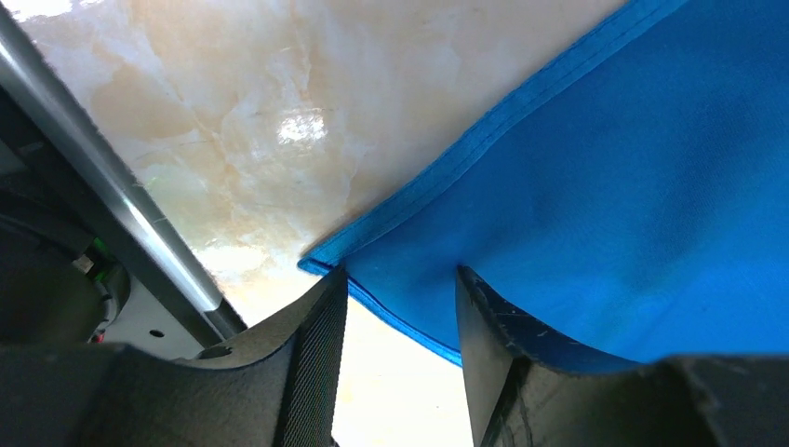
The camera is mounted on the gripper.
Which direction, left or right, aligns the end effector with the cloth at (604, 196)?
right
